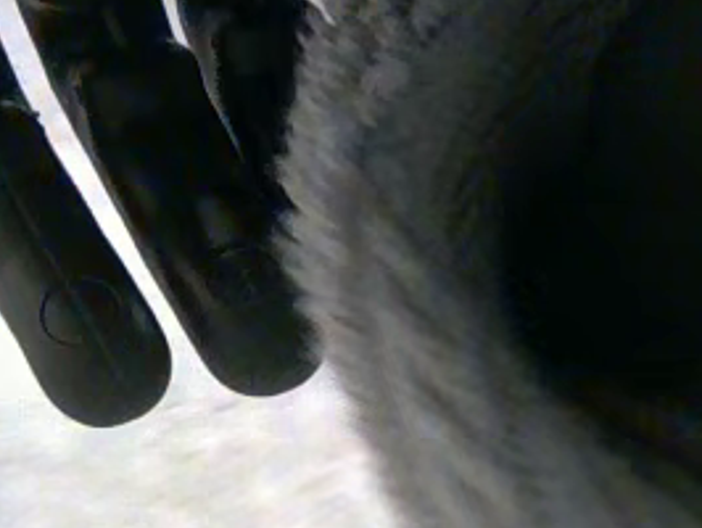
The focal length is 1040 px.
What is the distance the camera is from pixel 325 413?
83.9 centimetres

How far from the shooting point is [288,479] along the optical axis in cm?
78.0

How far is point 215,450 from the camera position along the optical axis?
77.9 cm

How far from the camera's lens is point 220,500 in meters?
0.748
